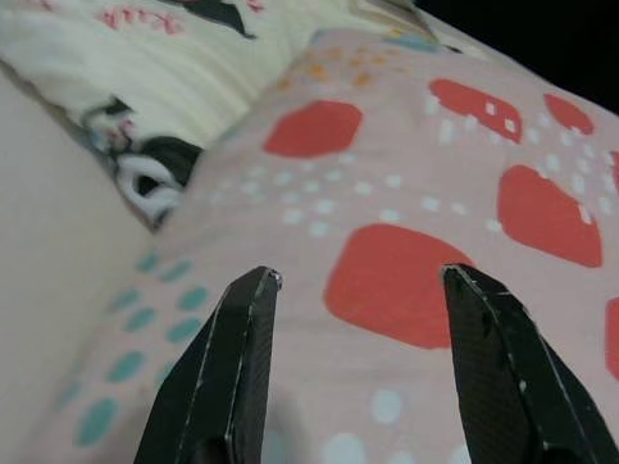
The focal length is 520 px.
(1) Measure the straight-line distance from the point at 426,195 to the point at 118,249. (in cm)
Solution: Approximately 24.5 cm.
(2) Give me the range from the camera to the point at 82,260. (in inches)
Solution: Approximately 15.0 in.
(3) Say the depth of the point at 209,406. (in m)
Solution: Approximately 0.072 m.
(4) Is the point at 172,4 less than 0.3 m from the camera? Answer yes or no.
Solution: No.
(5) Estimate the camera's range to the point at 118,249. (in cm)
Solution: Approximately 39.6 cm.
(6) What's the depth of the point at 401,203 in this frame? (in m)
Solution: Approximately 0.253 m.
